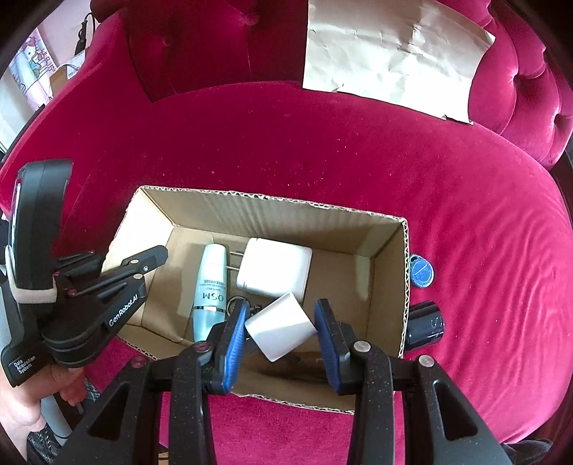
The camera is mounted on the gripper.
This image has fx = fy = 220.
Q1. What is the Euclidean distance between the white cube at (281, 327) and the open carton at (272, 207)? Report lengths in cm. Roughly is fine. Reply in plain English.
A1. They're about 8 cm apart.

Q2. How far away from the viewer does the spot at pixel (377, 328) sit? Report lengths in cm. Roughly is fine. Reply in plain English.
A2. Roughly 13 cm from the viewpoint.

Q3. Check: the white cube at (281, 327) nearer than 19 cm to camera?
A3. yes

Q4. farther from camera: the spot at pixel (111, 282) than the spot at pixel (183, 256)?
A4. no

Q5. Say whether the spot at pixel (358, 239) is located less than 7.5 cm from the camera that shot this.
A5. no

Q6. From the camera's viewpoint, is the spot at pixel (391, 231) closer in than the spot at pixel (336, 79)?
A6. yes

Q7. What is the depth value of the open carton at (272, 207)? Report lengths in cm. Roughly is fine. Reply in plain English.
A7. Around 14 cm.

